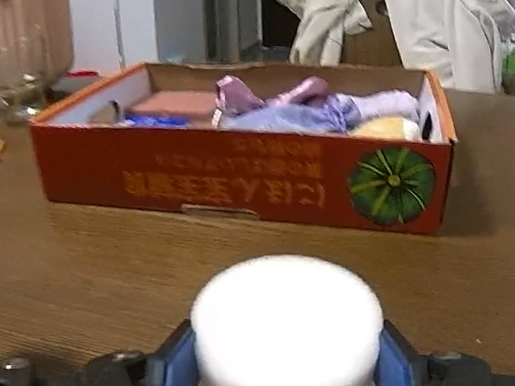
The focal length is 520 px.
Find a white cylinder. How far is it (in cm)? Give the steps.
Location: (287, 331)
Edge pixels: (198, 367), (378, 340)
Size in pixels = sqrt((378 - 198)^2 + (367 - 340)^2) = 182 px
Physical size: about 4.3 cm
Depth = focal length * physical size / size in pixels = 520 * 4.3 / 182 = 12.3 cm
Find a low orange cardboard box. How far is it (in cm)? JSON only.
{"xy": [303, 178], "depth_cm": 35.2}
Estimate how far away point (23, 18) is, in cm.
62.6
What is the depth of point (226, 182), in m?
0.365
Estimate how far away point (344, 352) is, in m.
0.114
